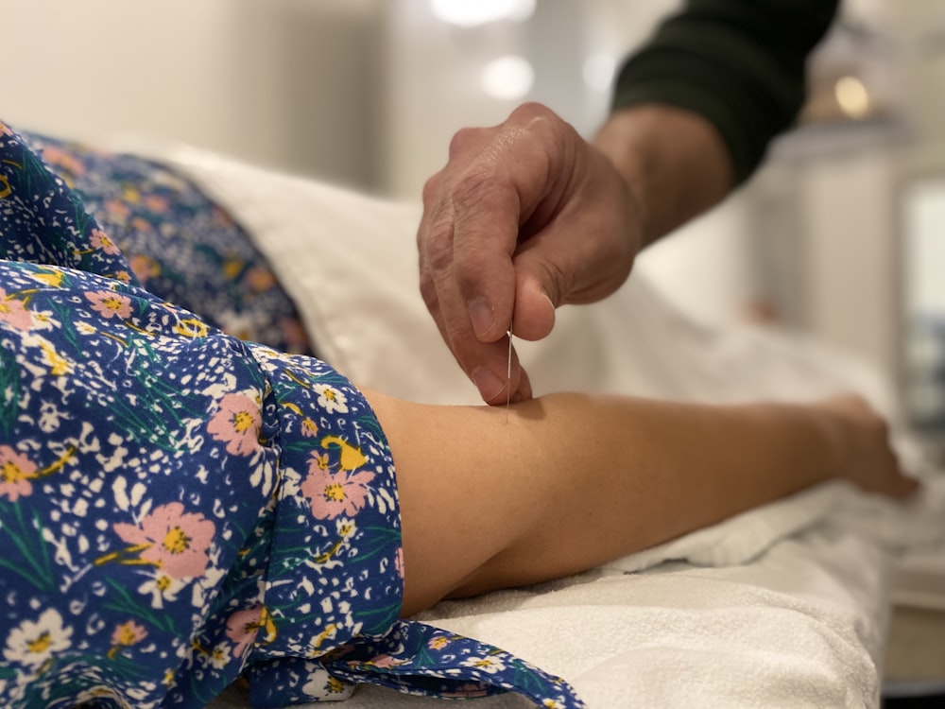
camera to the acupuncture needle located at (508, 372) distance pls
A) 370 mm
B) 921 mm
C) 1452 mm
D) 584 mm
D
